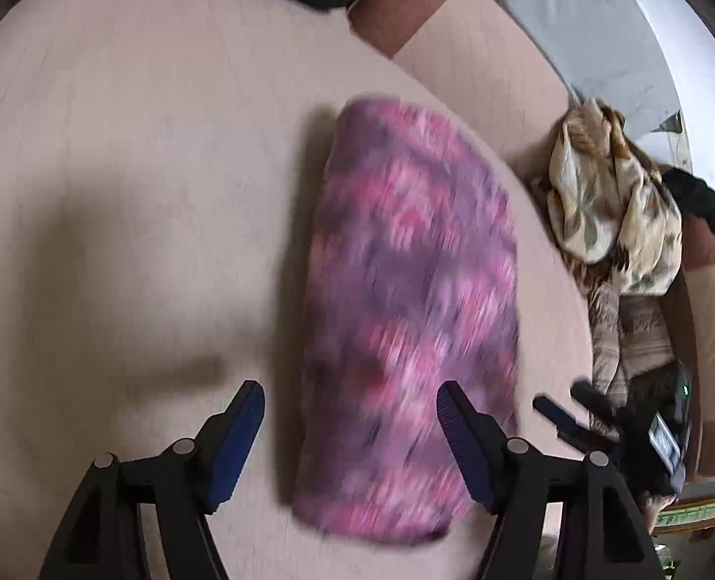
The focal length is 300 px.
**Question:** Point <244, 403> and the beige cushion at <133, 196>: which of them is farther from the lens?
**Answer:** That would be the beige cushion at <133, 196>.

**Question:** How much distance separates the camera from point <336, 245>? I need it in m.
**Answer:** 0.162 metres, roughly.

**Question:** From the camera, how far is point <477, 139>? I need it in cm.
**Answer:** It's 47.0 centimetres away.

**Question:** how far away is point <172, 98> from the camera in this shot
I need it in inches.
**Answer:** Its depth is about 6.4 inches.

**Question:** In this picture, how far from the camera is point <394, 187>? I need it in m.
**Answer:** I'd say 0.177 metres.

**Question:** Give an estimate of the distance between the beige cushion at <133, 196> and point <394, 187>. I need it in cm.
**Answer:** About 16.2 centimetres apart.

